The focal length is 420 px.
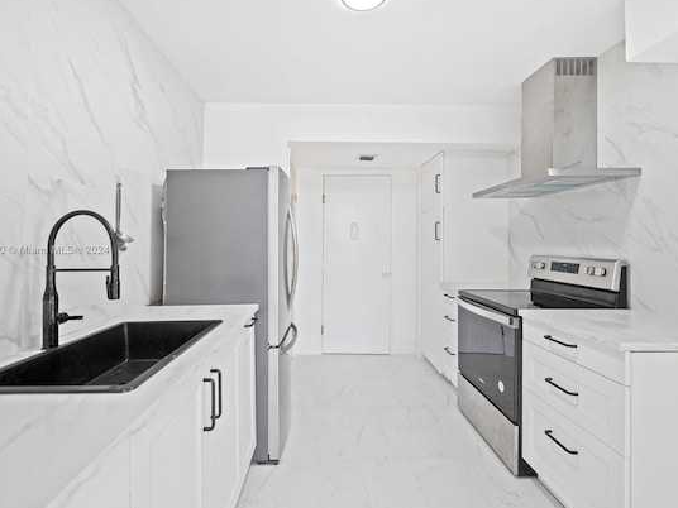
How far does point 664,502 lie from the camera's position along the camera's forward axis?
144 cm

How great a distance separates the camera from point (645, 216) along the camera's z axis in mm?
2102

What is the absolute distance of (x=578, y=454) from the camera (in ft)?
5.54

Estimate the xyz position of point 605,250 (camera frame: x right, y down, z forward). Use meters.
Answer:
(1.55, -0.02, 2.41)

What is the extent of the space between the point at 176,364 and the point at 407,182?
3.98 meters

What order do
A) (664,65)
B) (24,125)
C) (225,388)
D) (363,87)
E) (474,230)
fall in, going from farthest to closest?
1. (474,230)
2. (363,87)
3. (664,65)
4. (225,388)
5. (24,125)

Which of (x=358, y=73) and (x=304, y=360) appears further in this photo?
(x=304, y=360)

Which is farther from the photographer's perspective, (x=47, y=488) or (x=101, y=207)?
(x=101, y=207)

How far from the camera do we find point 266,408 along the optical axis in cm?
236

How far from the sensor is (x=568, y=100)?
250 centimetres

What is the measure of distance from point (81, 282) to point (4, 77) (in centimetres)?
78

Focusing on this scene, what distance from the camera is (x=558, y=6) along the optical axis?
2010mm

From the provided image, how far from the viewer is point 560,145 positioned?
8.12 ft

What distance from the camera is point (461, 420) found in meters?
2.96

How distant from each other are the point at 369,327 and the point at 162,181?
9.69 ft

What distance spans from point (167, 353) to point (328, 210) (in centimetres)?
318

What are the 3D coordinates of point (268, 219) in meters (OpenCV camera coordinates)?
(-0.38, -0.19, 2.33)

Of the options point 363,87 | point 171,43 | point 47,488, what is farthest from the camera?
point 363,87

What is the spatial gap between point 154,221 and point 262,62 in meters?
1.19

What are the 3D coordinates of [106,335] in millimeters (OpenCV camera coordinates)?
(-897, 316, 1667)

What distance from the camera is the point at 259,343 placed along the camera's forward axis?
7.76 ft

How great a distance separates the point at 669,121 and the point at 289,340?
231 cm

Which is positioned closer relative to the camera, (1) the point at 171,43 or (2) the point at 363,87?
(1) the point at 171,43
